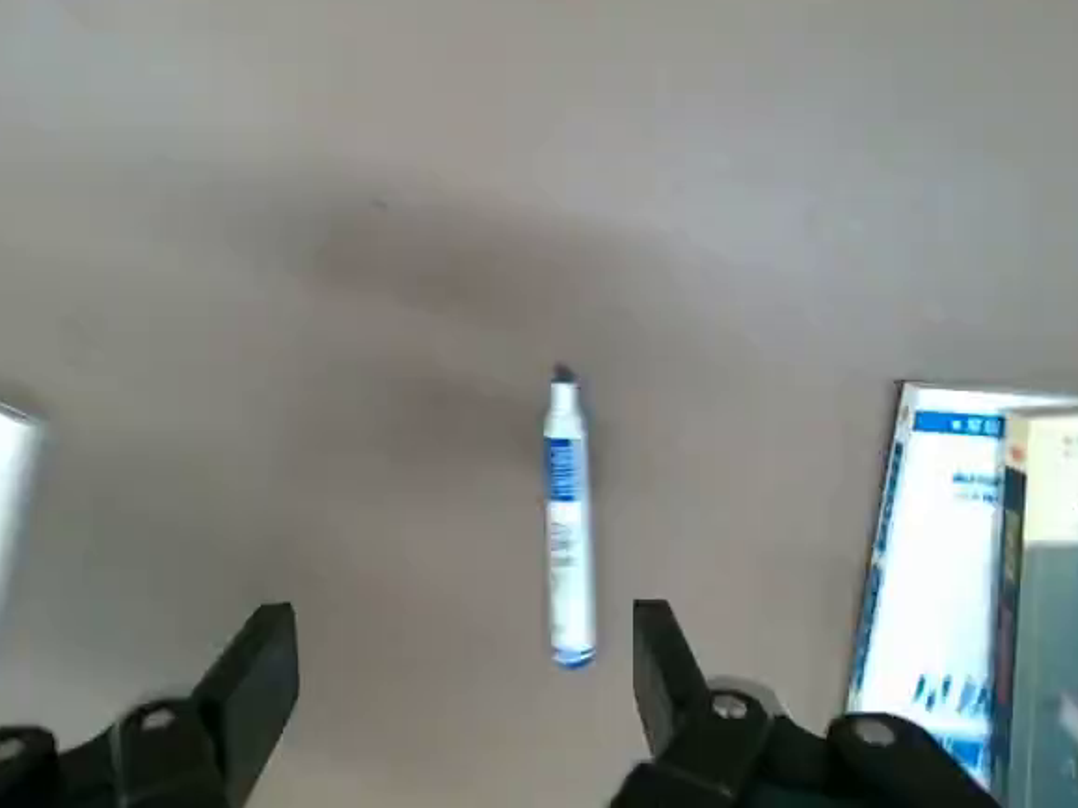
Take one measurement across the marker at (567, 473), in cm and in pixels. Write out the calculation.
True span ~ 13.7 cm
Edge pixels: (565, 367), (573, 667)
Span in pixels = sqrt((573 - 565)**2 + (667 - 367)**2) = 300 px
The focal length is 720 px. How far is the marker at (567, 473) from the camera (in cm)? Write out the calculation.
Depth = focal length * true span / span in pixels = 720 * 13.7 / 300 = 32.9 cm
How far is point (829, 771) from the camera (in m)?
0.094
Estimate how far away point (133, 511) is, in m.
0.355
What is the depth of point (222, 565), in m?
0.353
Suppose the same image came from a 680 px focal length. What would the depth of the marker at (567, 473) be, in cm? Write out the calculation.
Depth = focal length * true span / span in pixels = 680 * 13.7 / 300 = 31.1 cm
